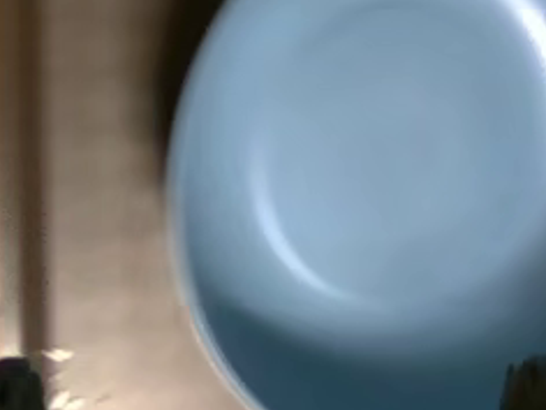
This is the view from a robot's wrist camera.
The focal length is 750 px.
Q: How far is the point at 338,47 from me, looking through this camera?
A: Around 10.6 inches
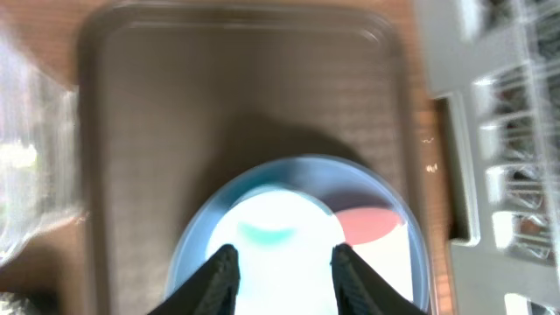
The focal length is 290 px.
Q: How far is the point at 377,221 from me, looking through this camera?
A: Around 8.8 inches
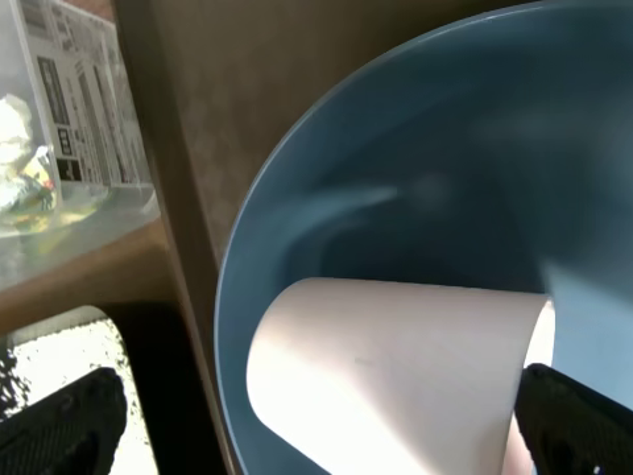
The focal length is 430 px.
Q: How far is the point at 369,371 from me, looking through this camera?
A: Around 4.1 inches
